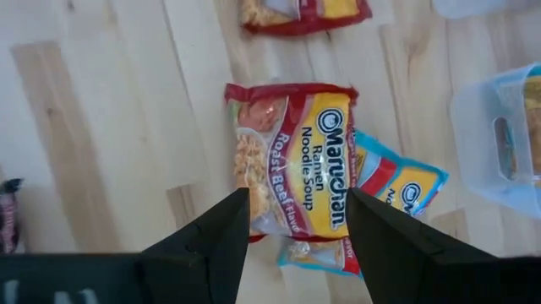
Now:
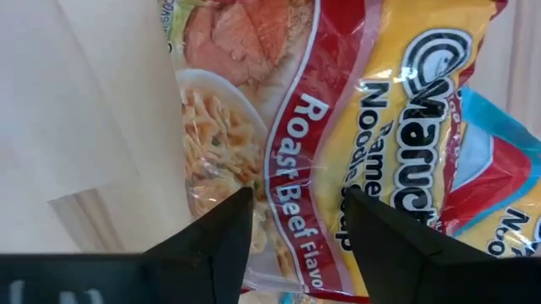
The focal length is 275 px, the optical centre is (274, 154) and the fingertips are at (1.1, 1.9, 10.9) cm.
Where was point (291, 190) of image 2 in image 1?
[278, 178]
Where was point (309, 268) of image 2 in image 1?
[290, 220]
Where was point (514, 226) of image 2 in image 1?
[391, 197]
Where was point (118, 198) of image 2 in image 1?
[198, 190]
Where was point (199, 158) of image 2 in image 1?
[241, 162]
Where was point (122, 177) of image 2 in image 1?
[202, 180]
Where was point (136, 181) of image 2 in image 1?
[208, 182]
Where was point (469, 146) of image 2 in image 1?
[368, 161]
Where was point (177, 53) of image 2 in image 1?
[236, 121]
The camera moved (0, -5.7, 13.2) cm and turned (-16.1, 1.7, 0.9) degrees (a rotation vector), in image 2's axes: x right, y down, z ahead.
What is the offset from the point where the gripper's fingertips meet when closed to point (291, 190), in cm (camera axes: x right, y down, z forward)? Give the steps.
Same point in image 1: (278, 178)
Lens distortion: small
Corrected for the turn = (278, 178) rotated by (16.1, -1.7, -0.9) degrees = (270, 100)
Disparity in y = 100 - 190 = -90 px
Pixels from centre = 100 - 154 = -54 px
Depth = (focal length * move down - pixels from centre * move ahead) / disparity = (275 * (-5.7) - (-54) * 13.2) / (-90) = (-1567.5 - (-712.8)) / (-90) = -854.7 / (-90) = 9.5 cm
Right of the camera = (x - centre x) * depth / focal length = (291 - 274) * 9.5 / 275 = 0.6 cm
Down from the camera = (y - centre y) * depth / focal length = (190 - 154) * 9.5 / 275 = 1.2 cm
Offset = (right, down, depth) - fingertips = (0.6, 1.2, 9.5) - (1.1, 1.9, 10.9) = (-0.5, -0.7, -1.4) cm
Between the fingers? maybe
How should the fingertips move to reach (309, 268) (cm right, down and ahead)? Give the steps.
Same point in image 1: (290, 220)
Lens distortion: small
Corrected for the turn = (290, 220) rotated by (16.1, -1.7, -0.9) degrees = (282, 141)
Disparity in y = 141 - 268 = -127 px
Pixels from centre = 141 - 154 = -13 px
Depth = (focal length * move down - pixels from centre * move ahead) / disparity = (275 * (-5.7) - (-13) * 13.2) / (-127) = (-1567.5 - (-171.6)) / (-127) = -1395.9 / (-127) = 11.0 cm
Right of the camera = (x - centre x) * depth / focal length = (309 - 274) * 11.0 / 275 = 1.4 cm
Down from the camera = (y - centre y) * depth / focal length = (268 - 154) * 11.0 / 275 = 4.6 cm
Offset = (right, down, depth) - fingertips = (1.4, 4.6, 11.0) - (1.1, 1.9, 10.9) = (0.3, 2.7, 0.1) cm
Between the fingers? no
